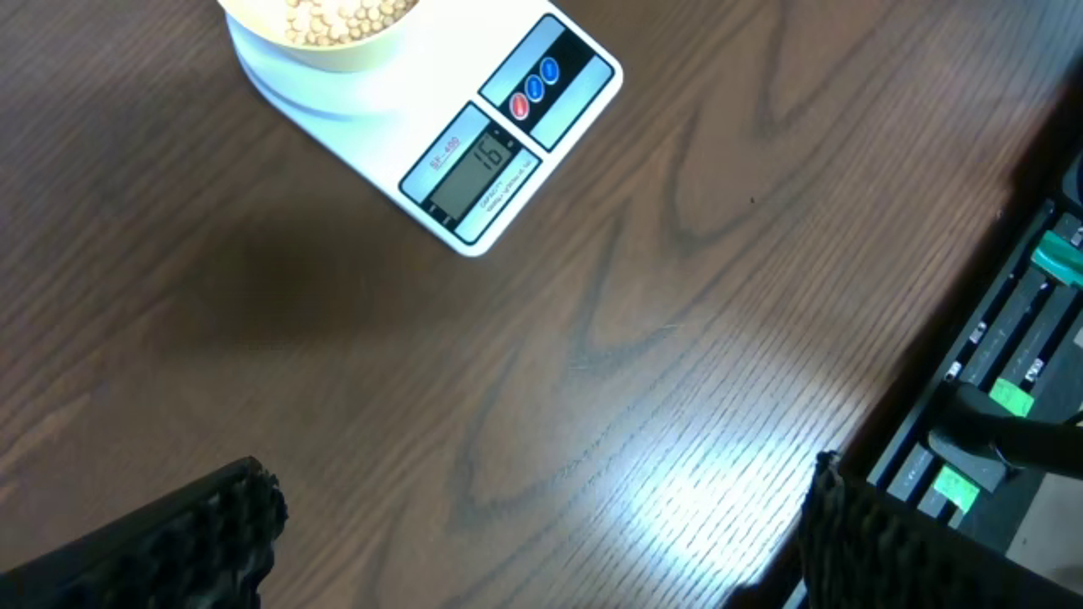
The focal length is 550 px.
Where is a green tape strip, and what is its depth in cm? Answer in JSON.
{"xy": [953, 484], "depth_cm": 32.1}
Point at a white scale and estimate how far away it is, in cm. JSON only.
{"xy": [457, 124], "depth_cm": 32.0}
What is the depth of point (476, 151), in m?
0.321
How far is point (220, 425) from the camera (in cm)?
31.7
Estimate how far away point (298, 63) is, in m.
0.286
